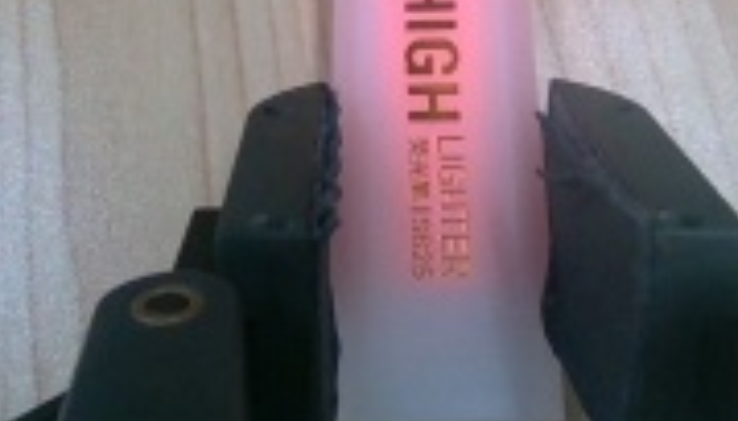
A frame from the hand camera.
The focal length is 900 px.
Operator: Checking: how far is the highlighter from my camera right now in mm? Number only.
Robot: 93
Operator: What depth does the camera see point 311,295 at in mm? Number only.
Robot: 71
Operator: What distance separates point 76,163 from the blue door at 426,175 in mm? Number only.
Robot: Not in view
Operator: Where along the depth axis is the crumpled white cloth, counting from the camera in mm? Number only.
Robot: Not in this picture
Operator: What's the z-distance of point 311,130 from the camera in mm? Number only.
Robot: 84
